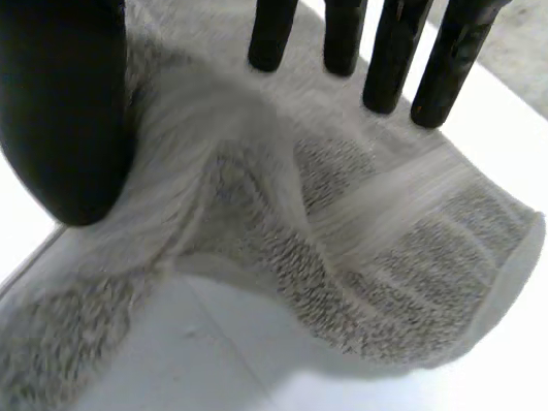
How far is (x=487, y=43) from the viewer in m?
0.535

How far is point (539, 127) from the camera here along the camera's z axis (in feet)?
1.617

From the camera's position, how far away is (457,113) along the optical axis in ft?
1.470

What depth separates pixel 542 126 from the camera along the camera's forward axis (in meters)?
0.497
